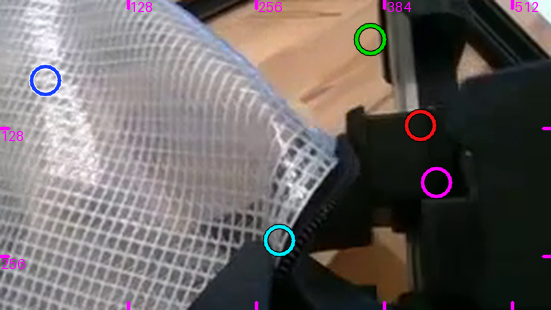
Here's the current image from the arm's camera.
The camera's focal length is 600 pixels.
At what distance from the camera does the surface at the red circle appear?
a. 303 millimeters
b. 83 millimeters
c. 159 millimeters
c
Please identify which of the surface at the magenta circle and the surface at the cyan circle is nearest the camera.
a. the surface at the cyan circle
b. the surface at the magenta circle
a
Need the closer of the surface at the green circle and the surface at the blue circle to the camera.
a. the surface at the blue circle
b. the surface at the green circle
a
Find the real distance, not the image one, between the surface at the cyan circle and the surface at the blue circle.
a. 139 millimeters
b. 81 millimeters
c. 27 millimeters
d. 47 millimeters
b
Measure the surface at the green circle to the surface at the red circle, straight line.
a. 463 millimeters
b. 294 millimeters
a
